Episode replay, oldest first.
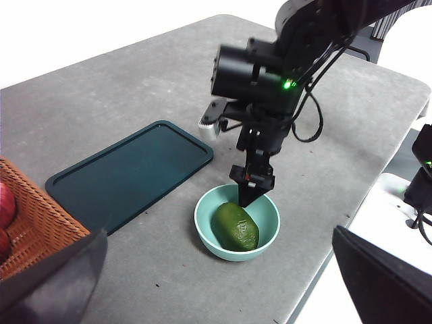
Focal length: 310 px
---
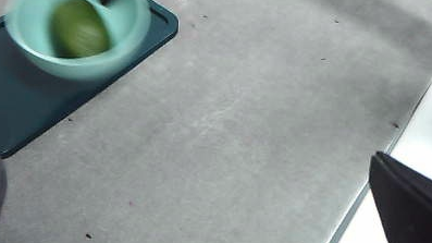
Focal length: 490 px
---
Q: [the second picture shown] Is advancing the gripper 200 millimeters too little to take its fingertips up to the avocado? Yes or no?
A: yes
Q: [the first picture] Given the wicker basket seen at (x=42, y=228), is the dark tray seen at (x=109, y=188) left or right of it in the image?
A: right
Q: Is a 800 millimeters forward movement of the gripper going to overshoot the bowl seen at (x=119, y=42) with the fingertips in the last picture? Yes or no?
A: yes
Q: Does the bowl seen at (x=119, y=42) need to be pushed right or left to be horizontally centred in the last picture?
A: right
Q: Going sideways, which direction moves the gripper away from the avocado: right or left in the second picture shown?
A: right
